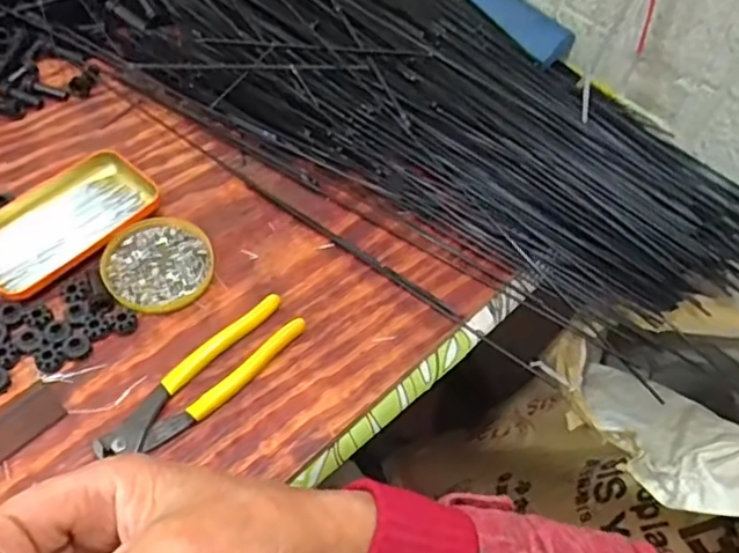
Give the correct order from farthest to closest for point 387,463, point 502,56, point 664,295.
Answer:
point 387,463
point 502,56
point 664,295

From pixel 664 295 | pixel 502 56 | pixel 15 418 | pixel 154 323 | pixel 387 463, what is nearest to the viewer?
pixel 15 418

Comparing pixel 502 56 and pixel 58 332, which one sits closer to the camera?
pixel 58 332

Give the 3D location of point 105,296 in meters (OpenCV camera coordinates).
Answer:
(-0.199, 0.015, 0.512)

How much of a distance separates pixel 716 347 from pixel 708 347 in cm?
1.2

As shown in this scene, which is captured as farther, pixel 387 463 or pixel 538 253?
pixel 387 463

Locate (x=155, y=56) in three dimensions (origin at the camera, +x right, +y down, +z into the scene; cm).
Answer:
(-21.1, -21.7, 66.7)

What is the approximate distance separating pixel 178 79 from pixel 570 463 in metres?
0.66

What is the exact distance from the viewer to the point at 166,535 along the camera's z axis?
9.13 inches

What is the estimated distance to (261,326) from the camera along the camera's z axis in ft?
1.70

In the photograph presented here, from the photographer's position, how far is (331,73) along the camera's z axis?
638 mm

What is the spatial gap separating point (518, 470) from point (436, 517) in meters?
0.68

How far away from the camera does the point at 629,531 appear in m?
0.72

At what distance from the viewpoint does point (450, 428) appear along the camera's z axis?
1230 millimetres

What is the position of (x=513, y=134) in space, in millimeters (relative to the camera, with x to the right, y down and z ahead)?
(132, -130, 619)

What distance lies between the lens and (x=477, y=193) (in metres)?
0.60

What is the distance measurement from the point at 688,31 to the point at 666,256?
8.19 inches

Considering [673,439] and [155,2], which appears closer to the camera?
[673,439]

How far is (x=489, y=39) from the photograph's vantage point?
681 mm

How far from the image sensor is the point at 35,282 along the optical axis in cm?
51.9

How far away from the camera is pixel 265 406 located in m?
0.48

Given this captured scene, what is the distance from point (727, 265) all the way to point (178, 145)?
0.51 m

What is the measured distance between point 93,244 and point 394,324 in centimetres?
25.0
